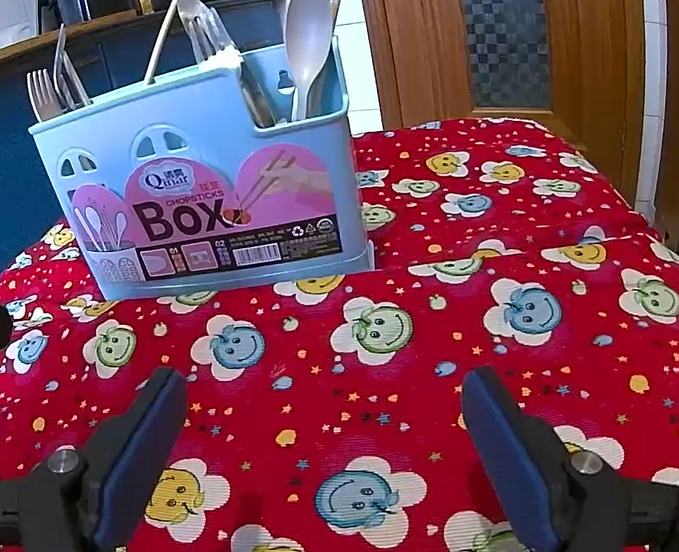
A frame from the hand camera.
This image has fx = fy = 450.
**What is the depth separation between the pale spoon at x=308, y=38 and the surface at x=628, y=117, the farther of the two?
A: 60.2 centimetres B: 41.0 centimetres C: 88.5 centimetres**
C

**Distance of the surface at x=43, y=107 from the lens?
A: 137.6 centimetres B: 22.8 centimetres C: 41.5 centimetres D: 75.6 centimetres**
B

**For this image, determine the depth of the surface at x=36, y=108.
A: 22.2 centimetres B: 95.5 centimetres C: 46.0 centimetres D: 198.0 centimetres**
A

